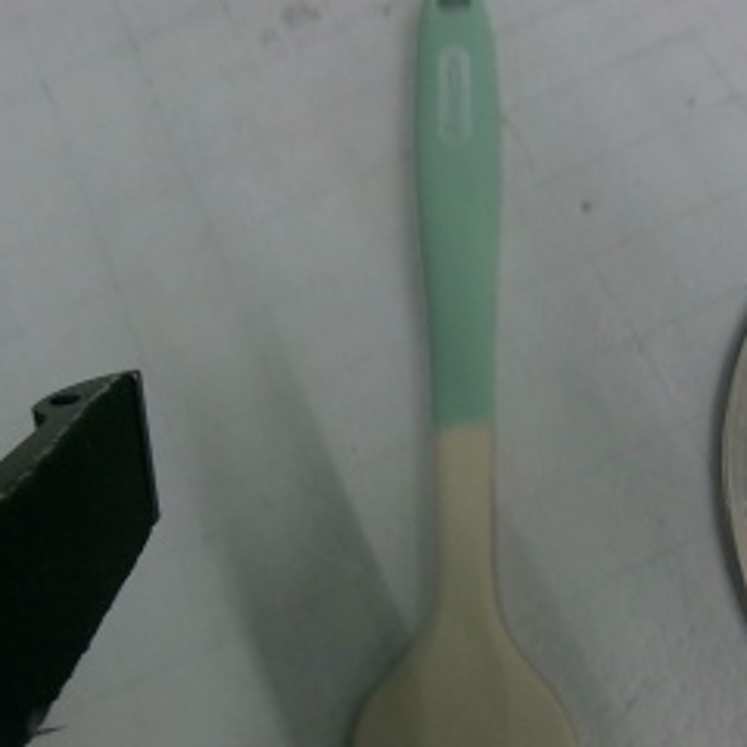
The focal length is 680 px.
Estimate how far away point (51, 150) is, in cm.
16.0
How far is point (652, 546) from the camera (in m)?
0.126
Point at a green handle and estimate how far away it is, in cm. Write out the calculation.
Position in the image: (455, 54)
Endpoints: (421, 213), (496, 213)
Size in the image = 496 - 421 = 75 px
Physical size ≈ 1.6 cm
Distance from the camera = focal length * physical size / size in the image = 680 * 1.6 / 75 = 14.5 cm
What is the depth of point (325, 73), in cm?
15.7
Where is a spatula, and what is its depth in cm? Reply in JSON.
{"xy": [465, 695], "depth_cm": 12.1}
